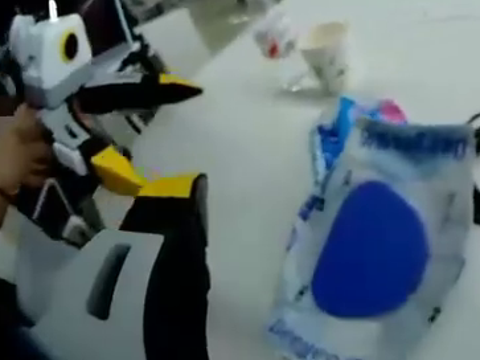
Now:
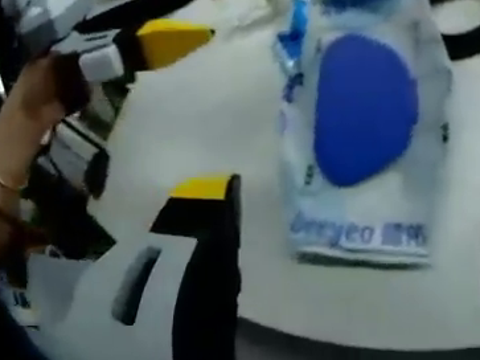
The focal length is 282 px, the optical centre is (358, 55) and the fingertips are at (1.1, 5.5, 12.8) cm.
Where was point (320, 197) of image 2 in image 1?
[304, 315]
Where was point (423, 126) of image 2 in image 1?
[419, 299]
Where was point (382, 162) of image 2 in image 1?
[370, 311]
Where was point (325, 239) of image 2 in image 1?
[295, 349]
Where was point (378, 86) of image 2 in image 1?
[392, 245]
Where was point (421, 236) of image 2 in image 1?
out of view
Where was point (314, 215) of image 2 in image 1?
[293, 327]
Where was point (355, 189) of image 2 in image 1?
[337, 322]
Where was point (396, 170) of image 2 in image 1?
[379, 322]
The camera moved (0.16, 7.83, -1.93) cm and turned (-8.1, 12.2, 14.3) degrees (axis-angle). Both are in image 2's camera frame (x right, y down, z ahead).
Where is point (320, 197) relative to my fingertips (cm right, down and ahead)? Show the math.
Same point in image 1: (304, 315)
Lens distortion: too large to triangulate
Depth by eye: about 17.2 cm
Right of the camera: about -2.5 cm
Down from the camera: about 9.6 cm
From the fingertips = (right, down, depth) - fingertips = (-2.5, 9.6, 17.2) - (1.1, 5.5, 12.8) = (-3.6, 4.1, 4.4) cm
Between the fingers? no
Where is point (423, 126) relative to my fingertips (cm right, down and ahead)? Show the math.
Same point in image 1: (419, 299)
Lens distortion: too large to triangulate
Depth by eye: about 17.1 cm
Right of the camera: about 4.2 cm
Down from the camera: about 4.5 cm
From the fingertips = (right, down, depth) - fingertips = (4.2, 4.5, 17.1) - (1.1, 5.5, 12.8) = (3.1, -1.0, 4.3) cm
Between the fingers? no
